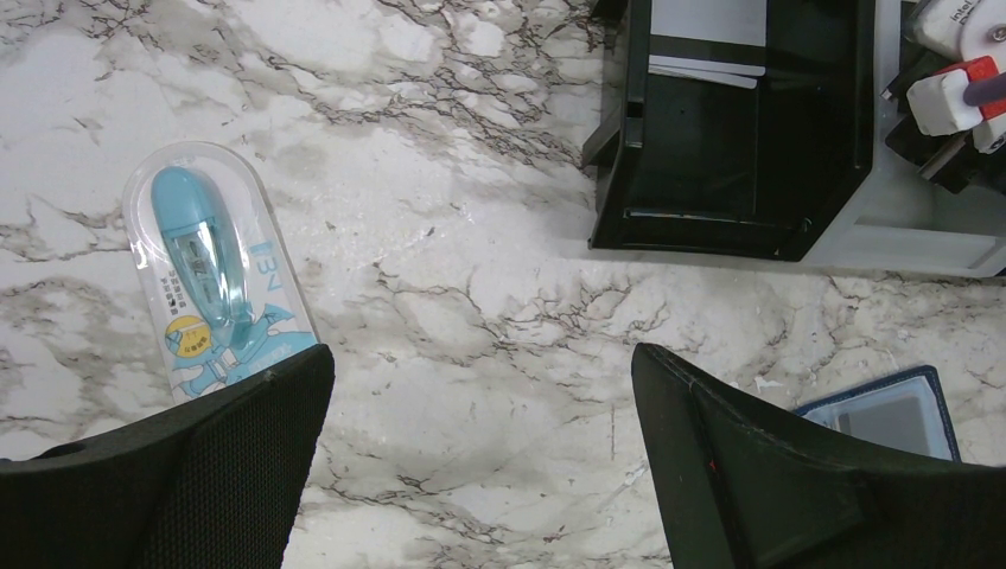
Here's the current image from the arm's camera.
**Question:** In the camera's frame, with x right, y down, z forward, what is the (x, y, z) position of the blue correction-tape roller in centimetres?
**Answer:** -15.1, -0.9, 26.4

